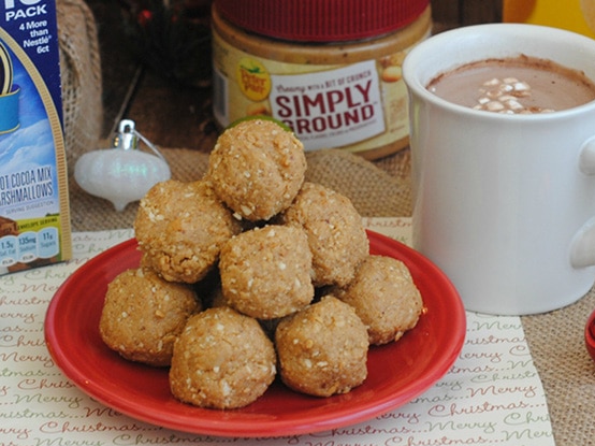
i need the depth for the white ceramic mug at x=523, y=176
Give it in inches.
Its depth is about 25.1 inches.

Quick check: the white ornament at x=121, y=169 wider than 0.8 inches? (yes/no)
yes

The red plate at x=277, y=402 and the white ornament at x=121, y=169: distance (inches)?
~6.8 inches

If you measured the red plate at x=277, y=402 with a tape, what would you get along its longest side (inches)?
Around 5.9 inches long.

